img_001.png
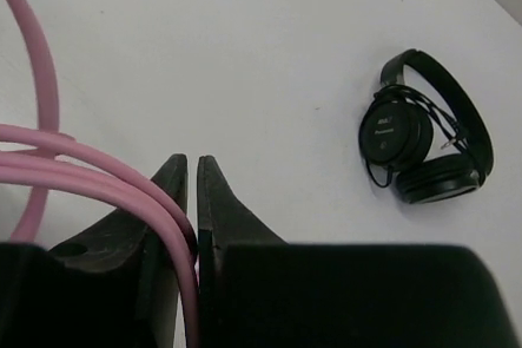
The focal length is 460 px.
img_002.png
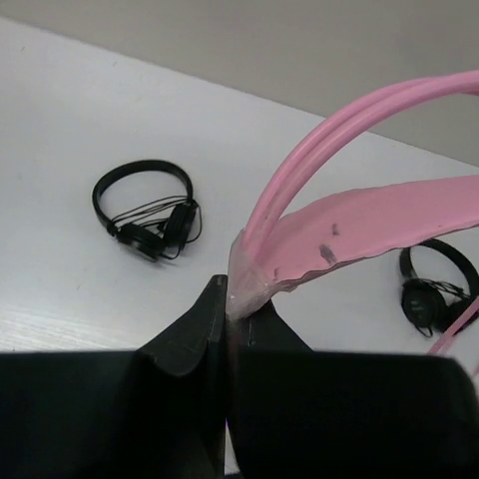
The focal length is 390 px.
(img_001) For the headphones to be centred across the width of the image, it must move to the left.
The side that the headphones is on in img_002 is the left.
